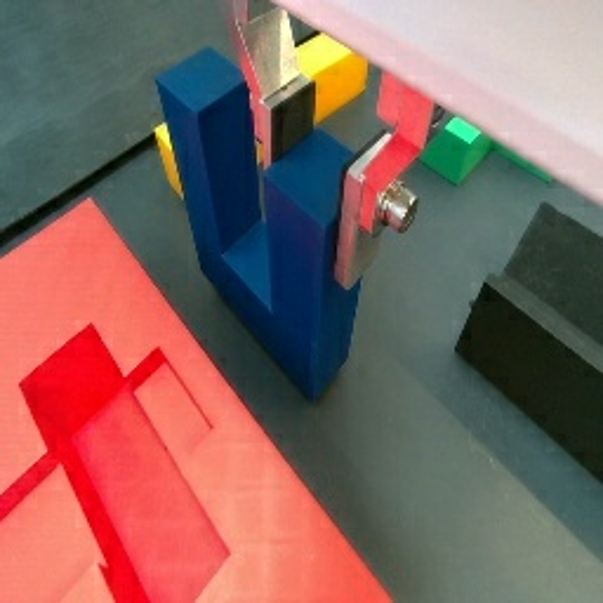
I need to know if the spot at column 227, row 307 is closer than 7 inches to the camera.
Nope

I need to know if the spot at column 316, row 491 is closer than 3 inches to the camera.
Nope

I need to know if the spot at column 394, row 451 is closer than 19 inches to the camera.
Yep

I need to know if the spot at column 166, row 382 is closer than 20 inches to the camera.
Yep

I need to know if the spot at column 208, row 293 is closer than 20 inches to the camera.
Yep

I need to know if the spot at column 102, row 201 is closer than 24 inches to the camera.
Yep

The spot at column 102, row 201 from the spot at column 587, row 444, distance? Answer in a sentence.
The segment joining the spot at column 102, row 201 and the spot at column 587, row 444 has a length of 13.3 inches.

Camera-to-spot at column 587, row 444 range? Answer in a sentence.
Along the camera's viewing axis, the spot at column 587, row 444 is 7.1 inches out.

